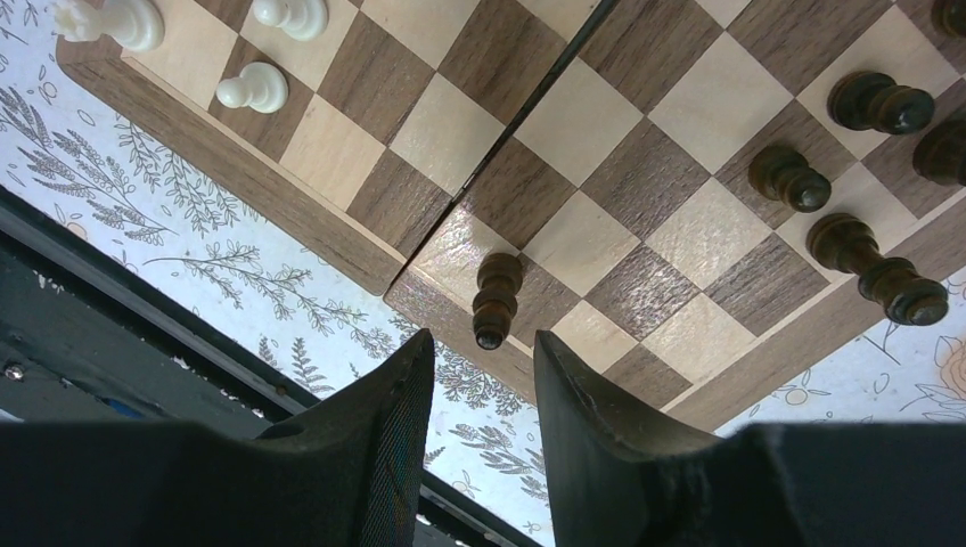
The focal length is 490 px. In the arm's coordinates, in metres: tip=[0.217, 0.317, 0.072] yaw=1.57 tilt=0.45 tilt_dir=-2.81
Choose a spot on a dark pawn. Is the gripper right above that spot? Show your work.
Dark pawn: pixel (910, 295)
Spot straight below the gripper: (484, 339)
Error right in the image ≈ 0.109 m
Error up in the image ≈ 0.024 m
Image right, in the arm's axes = (cos(yaw), sin(yaw)) = (cos(1.57), sin(1.57)) = (0.001, 1.000)
Image up, in the arm's axes = (-sin(yaw), cos(yaw)) = (-1.000, 0.001)
Move = error right × image right + error up × image up = 0.109 × (0.001, 1.000) + 0.024 × (-1.000, 0.001) = (-0.024, 0.109) m
Target = tip + move = (0.217, 0.317) + (-0.024, 0.109) = (0.193, 0.426) m
Distance to move = √((-0.024)² + 0.109²) = 0.112 m
Lined up (within 0.02 m)? 0.112 ≥ 0.02, so no
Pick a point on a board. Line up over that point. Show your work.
Board: pixel (676, 282)
Spot straight below the gripper: (484, 339)
Error right in the image ≈ 0.063 m
Error up in the image ≈ 0.003 m
Image right, in the arm's axes = (cos(yaw), sin(yaw)) = (cos(1.57), sin(1.57)) = (0.001, 1.000)
Image up, in the arm's axes = (-sin(yaw), cos(yaw)) = (-1.000, 0.001)
Move = error right × image right + error up × image up = 0.063 × (0.001, 1.000) + 0.003 × (-1.000, 0.001) = (-0.003, 0.063) m
Target = tip + move = (0.217, 0.317) + (-0.003, 0.063) = (0.214, 0.380) m
Distance to move = √((-0.003)² + 0.063²) = 0.063 m
Lined up already (within 0.02 m)? 0.063 ≥ 0.02, so no
